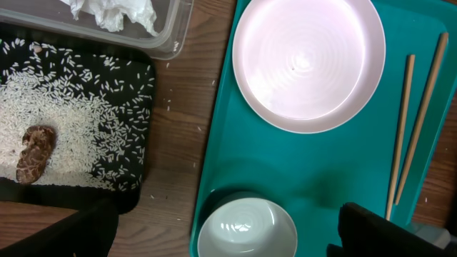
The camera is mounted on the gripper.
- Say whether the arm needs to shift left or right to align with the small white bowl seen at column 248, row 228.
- Right.
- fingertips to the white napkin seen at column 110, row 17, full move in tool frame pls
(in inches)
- Left: 4.9 in; up: 2.8 in; forward: 7.9 in.
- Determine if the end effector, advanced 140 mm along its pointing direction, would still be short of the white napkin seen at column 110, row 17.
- Yes.
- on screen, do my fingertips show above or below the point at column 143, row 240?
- Above.
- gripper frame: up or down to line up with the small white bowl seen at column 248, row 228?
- Down.
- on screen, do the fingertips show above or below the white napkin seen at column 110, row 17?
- Below.
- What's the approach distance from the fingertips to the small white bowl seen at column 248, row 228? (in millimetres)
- 157 mm.
